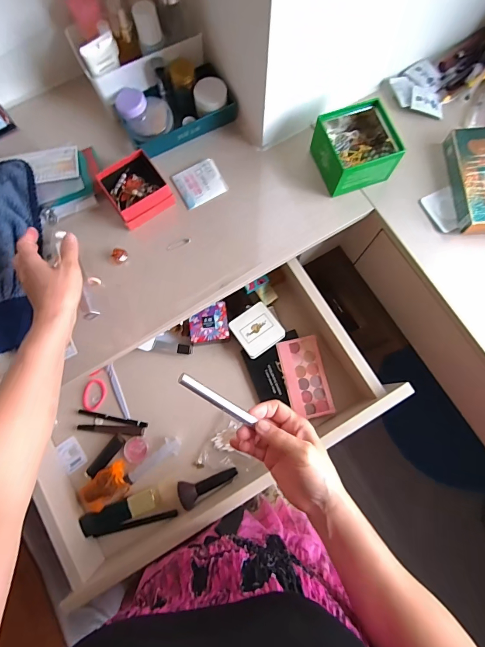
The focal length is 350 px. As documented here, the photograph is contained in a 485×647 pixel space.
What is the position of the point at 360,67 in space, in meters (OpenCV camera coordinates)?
(0.266, -0.576, 0.779)

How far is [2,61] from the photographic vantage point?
0.55 m

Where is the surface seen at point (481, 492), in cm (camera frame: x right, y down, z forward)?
(83.8, 59.2, 121.5)

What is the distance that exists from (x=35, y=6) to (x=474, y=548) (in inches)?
74.05

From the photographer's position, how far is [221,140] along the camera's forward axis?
59.3cm

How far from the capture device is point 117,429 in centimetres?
62.1

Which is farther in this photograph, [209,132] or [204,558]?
[209,132]

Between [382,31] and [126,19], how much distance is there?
26.83 inches

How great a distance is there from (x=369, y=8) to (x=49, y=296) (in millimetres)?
1069

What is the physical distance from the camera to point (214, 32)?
1.799 ft

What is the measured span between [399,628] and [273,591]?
0.13 metres

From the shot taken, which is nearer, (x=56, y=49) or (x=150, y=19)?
(x=150, y=19)

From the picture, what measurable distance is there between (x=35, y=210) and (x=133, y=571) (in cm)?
56.6

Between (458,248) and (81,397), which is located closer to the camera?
(458,248)

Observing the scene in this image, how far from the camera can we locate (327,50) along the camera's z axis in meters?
0.80

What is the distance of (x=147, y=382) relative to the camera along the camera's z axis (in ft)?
2.08

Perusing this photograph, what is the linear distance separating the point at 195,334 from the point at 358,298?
591mm

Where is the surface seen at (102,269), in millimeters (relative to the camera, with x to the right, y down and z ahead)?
(-223, -86, 551)

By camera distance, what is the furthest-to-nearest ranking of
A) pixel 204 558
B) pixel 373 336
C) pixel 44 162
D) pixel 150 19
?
pixel 373 336
pixel 44 162
pixel 150 19
pixel 204 558

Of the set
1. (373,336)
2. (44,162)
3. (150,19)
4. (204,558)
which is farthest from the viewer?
(373,336)

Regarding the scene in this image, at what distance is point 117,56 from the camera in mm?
537

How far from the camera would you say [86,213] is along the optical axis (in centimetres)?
55.9

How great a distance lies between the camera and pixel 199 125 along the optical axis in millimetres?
584
